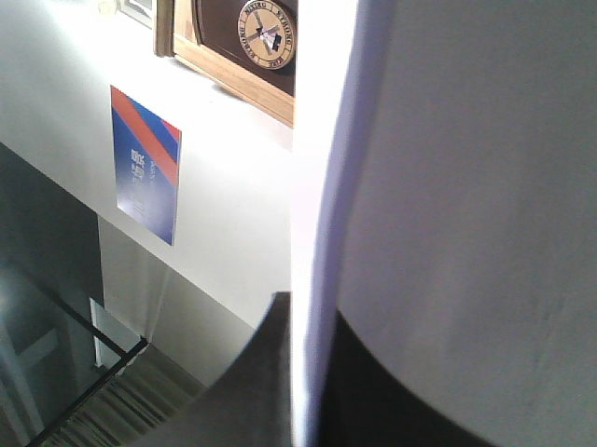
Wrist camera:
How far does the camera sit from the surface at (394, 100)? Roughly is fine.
31cm.
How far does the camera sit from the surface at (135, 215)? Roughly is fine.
181cm.
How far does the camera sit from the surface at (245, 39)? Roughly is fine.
111cm.
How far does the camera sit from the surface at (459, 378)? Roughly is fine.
30cm.
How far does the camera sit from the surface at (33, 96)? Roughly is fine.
176cm.
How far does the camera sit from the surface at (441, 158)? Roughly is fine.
31cm.
